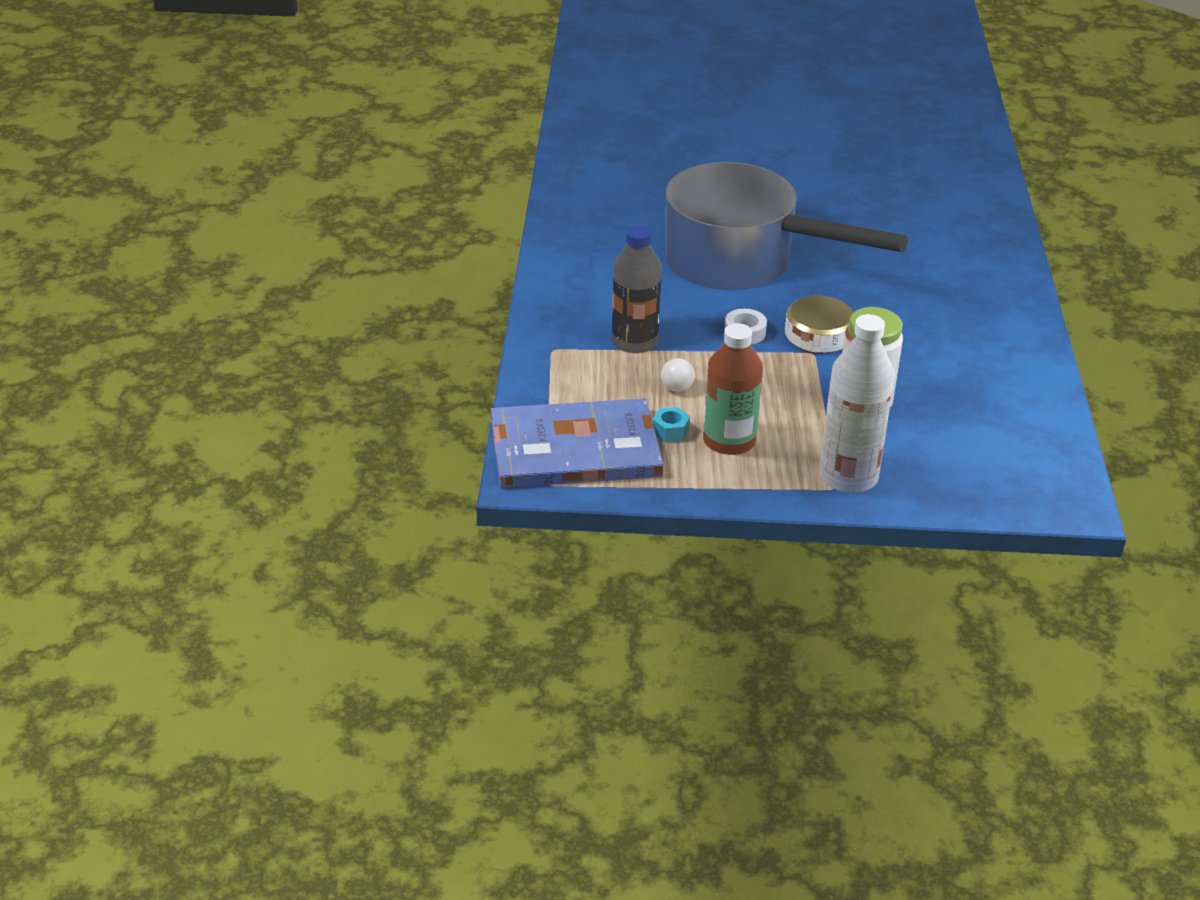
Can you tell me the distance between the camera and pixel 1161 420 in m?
3.232

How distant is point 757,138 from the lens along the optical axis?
100.38 inches

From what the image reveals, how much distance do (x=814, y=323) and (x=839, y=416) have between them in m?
0.279

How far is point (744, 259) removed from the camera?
219.8 centimetres

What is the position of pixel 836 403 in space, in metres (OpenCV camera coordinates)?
(0.255, -0.050, 1.852)

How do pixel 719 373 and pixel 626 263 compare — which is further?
pixel 626 263

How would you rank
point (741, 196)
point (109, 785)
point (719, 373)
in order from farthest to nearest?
point (109, 785) → point (741, 196) → point (719, 373)

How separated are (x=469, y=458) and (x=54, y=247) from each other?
1150 mm

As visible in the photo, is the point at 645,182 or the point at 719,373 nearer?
the point at 719,373

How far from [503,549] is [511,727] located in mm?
404

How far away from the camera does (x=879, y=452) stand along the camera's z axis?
189.1cm

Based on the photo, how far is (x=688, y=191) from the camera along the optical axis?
230.0 cm

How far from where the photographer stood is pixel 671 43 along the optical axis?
2796mm

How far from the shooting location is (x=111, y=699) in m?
2.629

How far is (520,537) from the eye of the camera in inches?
115.69

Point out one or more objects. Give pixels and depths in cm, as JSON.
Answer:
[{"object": "pot", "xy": [743, 206], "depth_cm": 233.0}]

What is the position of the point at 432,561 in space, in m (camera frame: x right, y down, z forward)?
(-0.282, 0.188, 2.887)

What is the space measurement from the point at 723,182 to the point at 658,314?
305 millimetres
